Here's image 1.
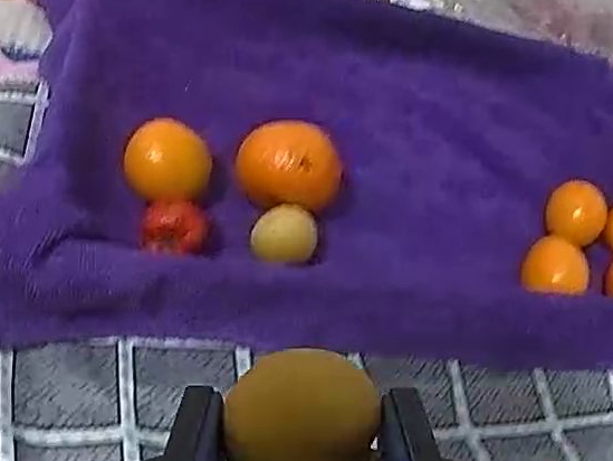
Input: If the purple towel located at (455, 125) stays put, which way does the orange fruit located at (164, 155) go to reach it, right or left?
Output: right
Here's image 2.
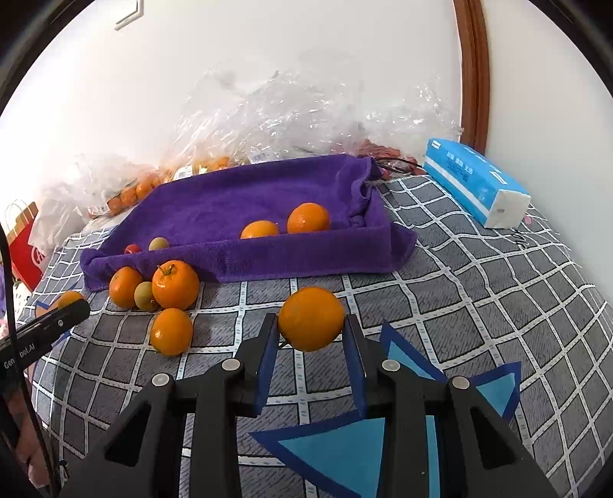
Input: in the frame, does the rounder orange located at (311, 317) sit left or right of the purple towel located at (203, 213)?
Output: right
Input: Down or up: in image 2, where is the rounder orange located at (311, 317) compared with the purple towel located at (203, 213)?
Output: down
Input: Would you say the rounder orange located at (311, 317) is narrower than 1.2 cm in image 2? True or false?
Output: False.
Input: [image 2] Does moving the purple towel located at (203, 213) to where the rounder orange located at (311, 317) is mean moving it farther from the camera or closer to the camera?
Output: closer
